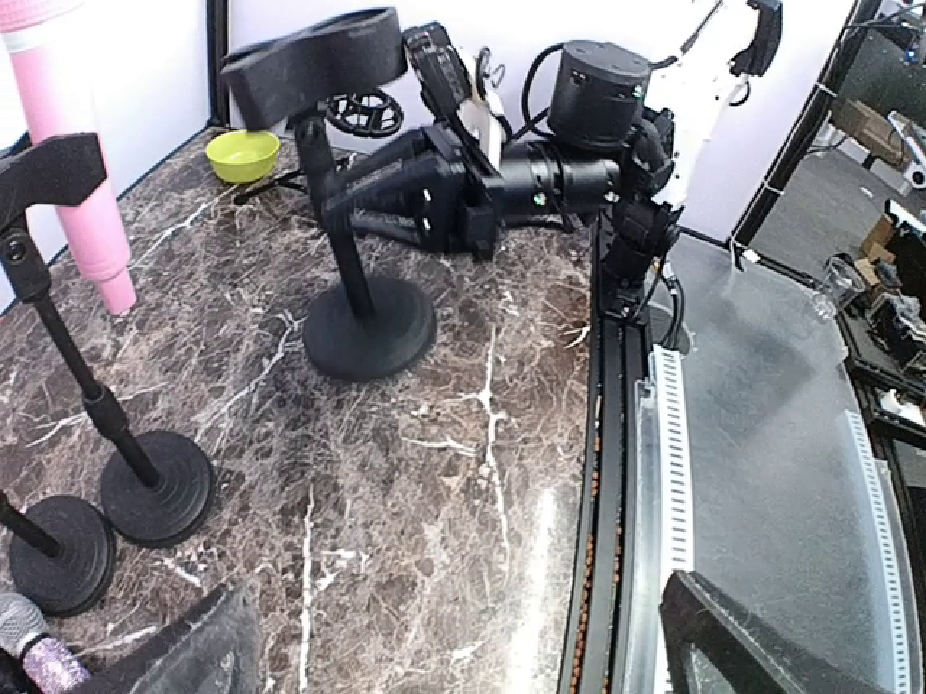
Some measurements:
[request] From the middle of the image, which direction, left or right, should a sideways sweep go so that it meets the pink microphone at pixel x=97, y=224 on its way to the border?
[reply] left
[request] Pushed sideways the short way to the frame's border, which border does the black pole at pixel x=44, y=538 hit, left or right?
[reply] left
